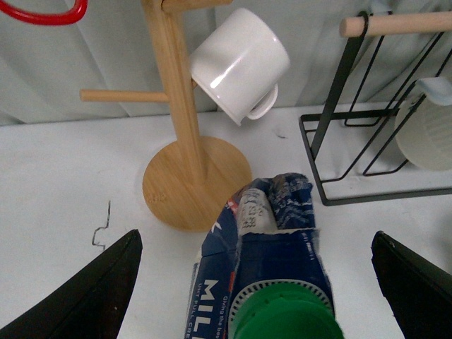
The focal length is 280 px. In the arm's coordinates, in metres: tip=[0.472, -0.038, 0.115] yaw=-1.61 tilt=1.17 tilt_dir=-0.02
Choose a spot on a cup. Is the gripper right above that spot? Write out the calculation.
Cup: at (237, 66)
Where the gripper would land: (250, 233)
Offset right in the image ≈ -0.003 m
Offset up in the image ≈ 0.144 m
Image right, in the arm's axes = (cos(yaw), sin(yaw)) = (cos(-1.61), sin(-1.61)) = (-0.039, -0.999)
Image up, in the arm's axes = (-sin(yaw), cos(yaw)) = (0.999, -0.039)
Move = offset right · image right + offset up · image up = -0.003 · (-0.039, -0.999) + 0.144 · (0.999, -0.039) = (0.144, -0.003) m
Target = tip + move = (0.472, -0.038) + (0.144, -0.003) = (0.616, -0.041) m
Distance to move = √(0.144² + (-0.003)²) = 0.144 m
Lined up (within 0.02 m)? 0.144 ≥ 0.02, so no
